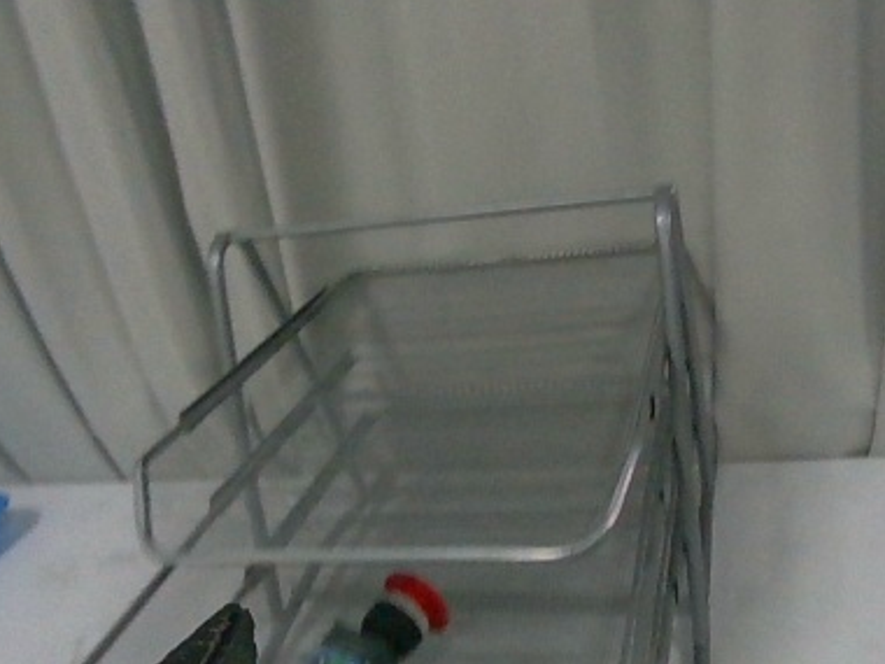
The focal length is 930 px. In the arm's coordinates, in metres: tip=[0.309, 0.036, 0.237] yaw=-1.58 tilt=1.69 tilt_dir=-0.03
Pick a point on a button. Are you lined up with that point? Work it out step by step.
Button: pixel (366, 651)
Where the gripper would land if it went straight down: below the image
Gap right in the image ~ -0.109 m
Gap up in the image ~ 0.255 m
Image right, in the arm's axes = (cos(yaw), sin(yaw)) = (cos(-1.58), sin(-1.58)) = (-0.009, -1.000)
Image up, in the arm's axes = (-sin(yaw), cos(yaw)) = (1.000, -0.009)
Move = gap right * image right + gap up * image up = -0.109 * (-0.009, -1.000) + 0.255 * (1.000, -0.009) = (0.256, 0.107) m
Goal = tip + move = (0.309, 0.036) + (0.256, 0.107) = (0.565, 0.143) m
Distance to move = sqrt(0.256**2 + 0.107**2) = 0.277 m
Lined up (within 0.02 m)? 0.277 >= 0.02, so no
